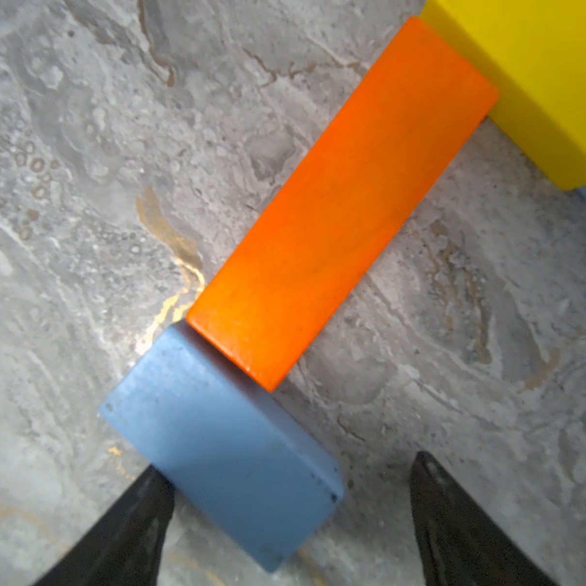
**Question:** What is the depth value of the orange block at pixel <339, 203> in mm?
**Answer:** ~80 mm

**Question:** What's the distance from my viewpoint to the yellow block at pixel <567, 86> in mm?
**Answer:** ~78 mm

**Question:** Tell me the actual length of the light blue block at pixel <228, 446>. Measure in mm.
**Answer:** ~60 mm

